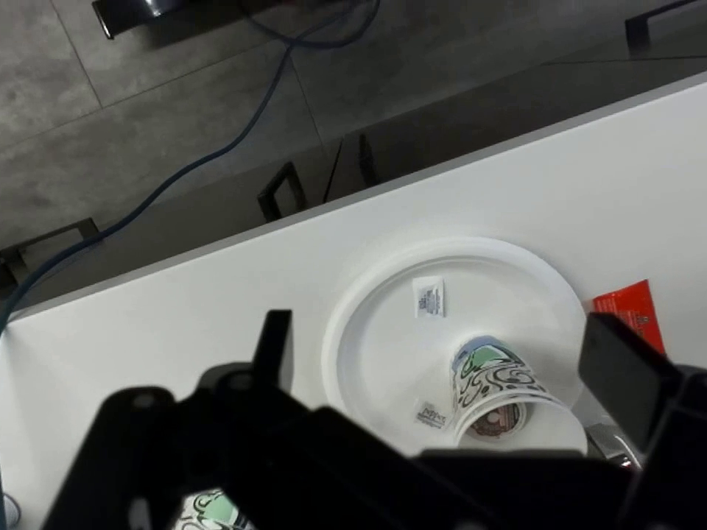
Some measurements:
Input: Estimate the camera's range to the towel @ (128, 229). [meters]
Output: No towel visible
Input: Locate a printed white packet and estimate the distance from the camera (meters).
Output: (428, 297), 0.467 metres
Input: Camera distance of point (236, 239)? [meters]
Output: 0.469 metres
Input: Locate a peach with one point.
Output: No peach in view
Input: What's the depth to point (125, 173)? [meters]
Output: 1.344 metres
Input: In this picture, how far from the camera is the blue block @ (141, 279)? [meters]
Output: Not visible
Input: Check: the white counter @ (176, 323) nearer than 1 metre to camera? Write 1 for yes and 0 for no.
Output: 1
